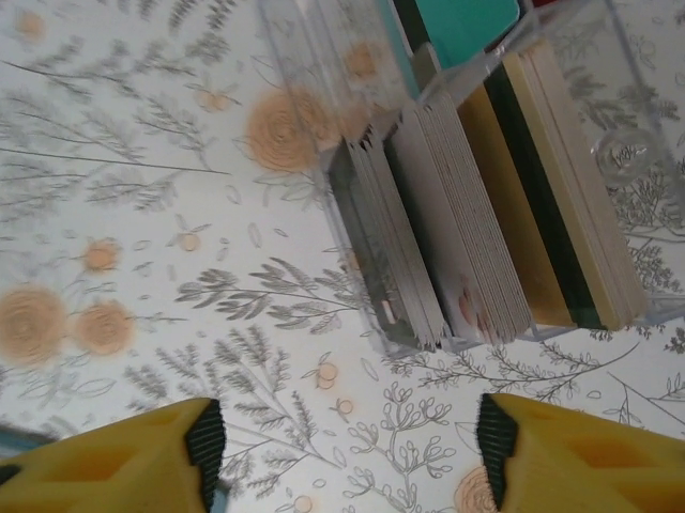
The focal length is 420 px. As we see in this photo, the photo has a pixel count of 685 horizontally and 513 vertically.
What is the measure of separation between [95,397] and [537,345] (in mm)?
233

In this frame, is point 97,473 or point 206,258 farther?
point 206,258

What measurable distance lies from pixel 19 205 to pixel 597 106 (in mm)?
314

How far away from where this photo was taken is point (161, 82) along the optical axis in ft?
0.735

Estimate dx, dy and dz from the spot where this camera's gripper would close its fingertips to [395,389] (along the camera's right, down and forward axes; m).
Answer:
(0.025, 0.033, 0.123)

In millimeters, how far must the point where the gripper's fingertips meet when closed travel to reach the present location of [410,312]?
74

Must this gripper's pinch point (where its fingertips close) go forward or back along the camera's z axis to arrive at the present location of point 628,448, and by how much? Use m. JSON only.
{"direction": "back", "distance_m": 0.026}

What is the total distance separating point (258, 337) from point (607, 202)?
6.56 inches

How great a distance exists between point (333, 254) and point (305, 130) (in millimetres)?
68

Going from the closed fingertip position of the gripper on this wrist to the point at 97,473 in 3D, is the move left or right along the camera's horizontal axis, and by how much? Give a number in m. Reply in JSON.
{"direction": "left", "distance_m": 0.044}

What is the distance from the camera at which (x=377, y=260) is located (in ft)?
0.588

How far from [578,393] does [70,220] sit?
0.283m

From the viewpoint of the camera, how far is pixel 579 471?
0.196 feet

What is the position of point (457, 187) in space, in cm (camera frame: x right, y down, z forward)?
(3.8, -2.3, 14.2)

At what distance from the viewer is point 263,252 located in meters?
0.220

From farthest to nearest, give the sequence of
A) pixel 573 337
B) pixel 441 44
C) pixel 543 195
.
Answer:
1. pixel 573 337
2. pixel 441 44
3. pixel 543 195

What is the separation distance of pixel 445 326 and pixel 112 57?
22.3 cm

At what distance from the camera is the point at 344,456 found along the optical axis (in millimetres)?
215

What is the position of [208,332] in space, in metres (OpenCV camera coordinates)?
(-0.072, 0.040, 0.219)

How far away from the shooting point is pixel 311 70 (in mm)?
223

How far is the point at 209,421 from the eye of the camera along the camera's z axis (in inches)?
3.41

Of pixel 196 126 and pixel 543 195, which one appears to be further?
pixel 196 126

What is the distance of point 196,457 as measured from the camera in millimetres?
79

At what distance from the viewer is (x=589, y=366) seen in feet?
0.705

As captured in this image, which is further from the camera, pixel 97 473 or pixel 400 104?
pixel 400 104

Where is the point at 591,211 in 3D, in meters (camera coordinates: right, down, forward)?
(0.071, -0.013, 0.120)

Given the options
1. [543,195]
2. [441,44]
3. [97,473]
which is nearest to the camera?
[97,473]
